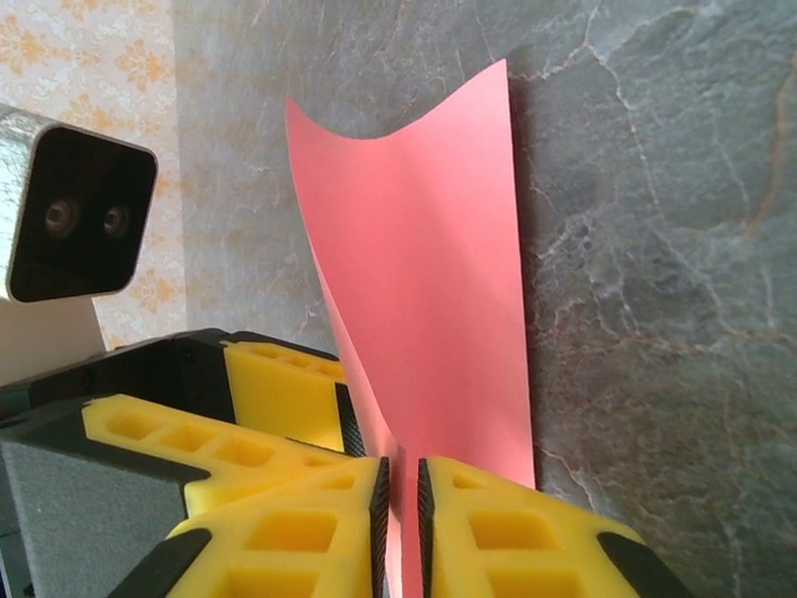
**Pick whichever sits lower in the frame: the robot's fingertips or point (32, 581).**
Point (32, 581) is lower in the frame.

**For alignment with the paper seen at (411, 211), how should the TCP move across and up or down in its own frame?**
Move 0.2 centimeters right and 3.6 centimeters up.

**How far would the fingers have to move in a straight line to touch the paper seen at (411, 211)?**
Estimated at 6.7 centimeters.

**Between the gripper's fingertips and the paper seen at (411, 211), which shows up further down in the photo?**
In the photo, the gripper's fingertips appear further down.

